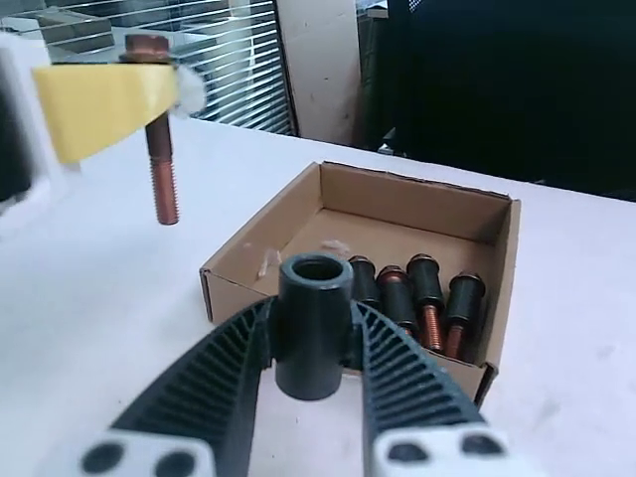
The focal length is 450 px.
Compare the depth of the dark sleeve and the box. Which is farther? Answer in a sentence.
The box is farther.
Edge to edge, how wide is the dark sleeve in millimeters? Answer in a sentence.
I'd estimate 22 mm.
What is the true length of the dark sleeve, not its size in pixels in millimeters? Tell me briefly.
Around 42 mm long.
